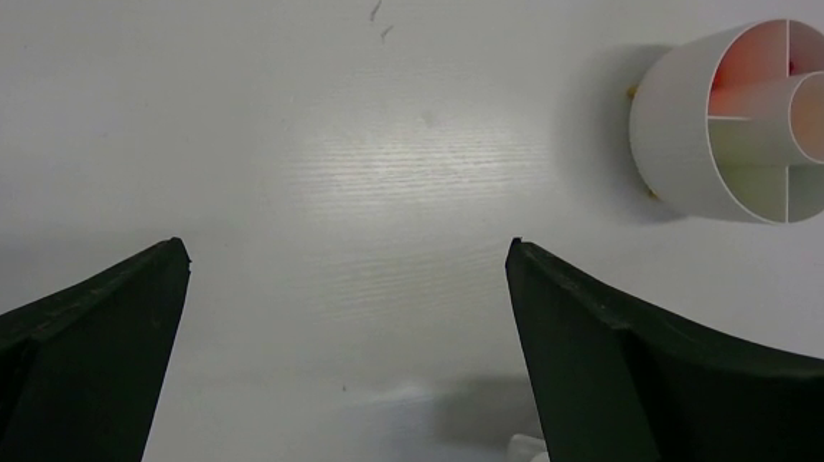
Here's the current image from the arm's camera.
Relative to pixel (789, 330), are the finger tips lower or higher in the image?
higher
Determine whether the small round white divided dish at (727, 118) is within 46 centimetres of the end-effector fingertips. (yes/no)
yes
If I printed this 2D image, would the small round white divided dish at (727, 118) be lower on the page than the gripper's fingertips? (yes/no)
no
